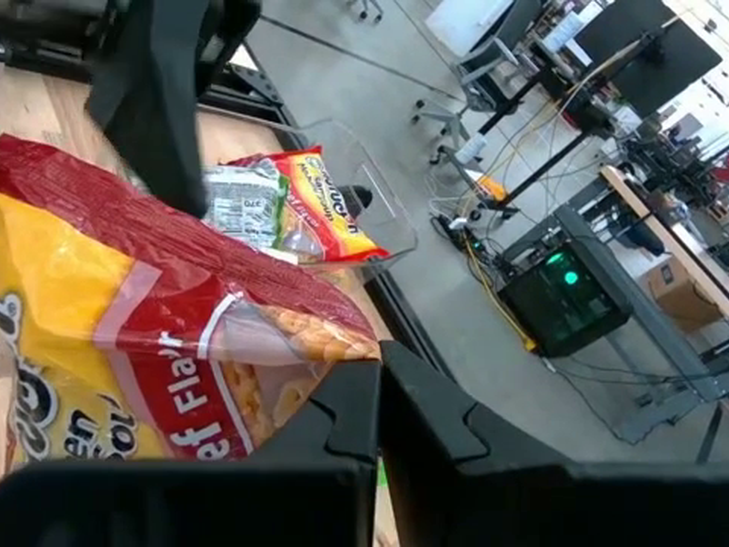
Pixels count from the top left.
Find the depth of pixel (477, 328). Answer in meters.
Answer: Looks like 2.64 meters.
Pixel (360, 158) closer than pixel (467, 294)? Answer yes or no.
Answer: yes
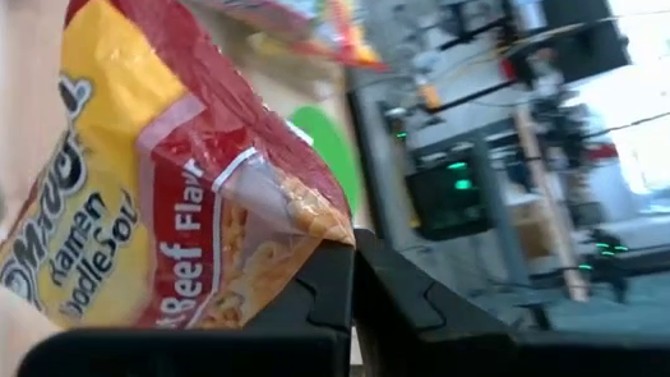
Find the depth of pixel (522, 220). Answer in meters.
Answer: Looks like 3.16 meters.
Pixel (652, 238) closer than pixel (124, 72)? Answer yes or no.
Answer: no
